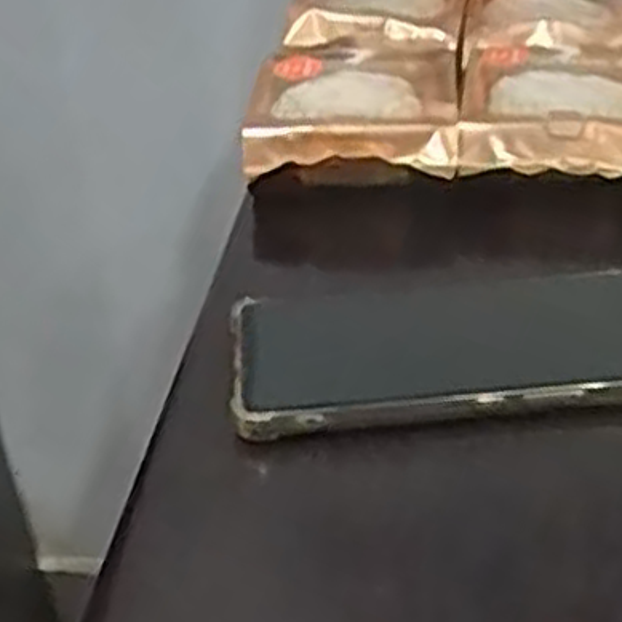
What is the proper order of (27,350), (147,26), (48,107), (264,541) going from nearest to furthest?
(264,541)
(147,26)
(48,107)
(27,350)

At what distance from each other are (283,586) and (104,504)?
88.8 centimetres

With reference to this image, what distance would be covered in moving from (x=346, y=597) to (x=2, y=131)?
0.851 meters

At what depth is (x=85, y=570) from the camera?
1.223m

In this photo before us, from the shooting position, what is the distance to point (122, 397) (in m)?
1.111

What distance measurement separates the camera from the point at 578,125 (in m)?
0.491

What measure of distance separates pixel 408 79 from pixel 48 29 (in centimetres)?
54.7

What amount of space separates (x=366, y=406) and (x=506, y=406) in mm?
48

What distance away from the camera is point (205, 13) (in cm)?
90.0

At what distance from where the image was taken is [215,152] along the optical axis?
3.076ft

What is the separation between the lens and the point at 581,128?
1.611 ft

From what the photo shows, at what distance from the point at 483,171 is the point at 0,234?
0.730 metres

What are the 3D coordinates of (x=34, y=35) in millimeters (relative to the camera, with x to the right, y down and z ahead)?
(-244, -242, 1012)

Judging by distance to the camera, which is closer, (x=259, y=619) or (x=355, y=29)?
(x=259, y=619)

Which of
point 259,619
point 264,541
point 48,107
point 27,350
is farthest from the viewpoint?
point 27,350

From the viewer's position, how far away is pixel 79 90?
1007mm

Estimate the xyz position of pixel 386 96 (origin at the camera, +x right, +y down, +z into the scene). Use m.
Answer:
(0.036, -0.101, 0.528)

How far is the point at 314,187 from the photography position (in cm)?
51.7

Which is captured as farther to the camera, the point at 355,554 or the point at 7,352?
the point at 7,352

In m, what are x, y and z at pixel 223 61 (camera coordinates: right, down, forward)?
(-0.069, -0.199, 0.901)

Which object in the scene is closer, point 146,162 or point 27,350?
point 146,162

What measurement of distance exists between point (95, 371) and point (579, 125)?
28.52 inches

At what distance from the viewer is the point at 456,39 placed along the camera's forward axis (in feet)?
1.972
